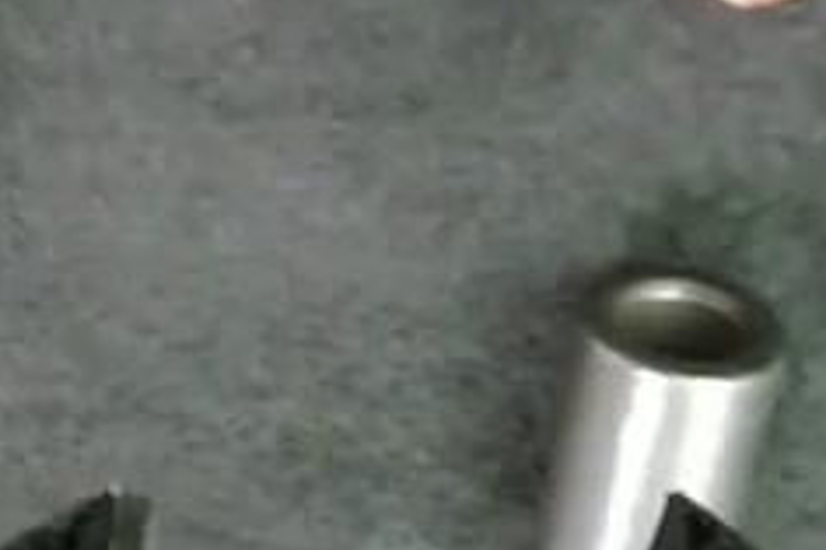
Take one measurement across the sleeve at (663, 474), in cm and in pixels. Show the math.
Actual size ≈ 1.7 cm
Edge pixels: (554, 456), (748, 489)
Size in the image = √((748 - 554)² + (489 - 456)²) = 197 px
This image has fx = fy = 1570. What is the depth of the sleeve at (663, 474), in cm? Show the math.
Distance from the camera = focal length · actual size / size in the image = 1570 · 1.7 / 197 = 13.5 cm
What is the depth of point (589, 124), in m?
0.14
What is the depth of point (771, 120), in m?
0.13
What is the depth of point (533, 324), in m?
0.15
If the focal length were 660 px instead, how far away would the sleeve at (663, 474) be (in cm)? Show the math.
Distance from the camera = focal length · actual size / size in the image = 660 · 1.7 / 197 = 5.7 cm
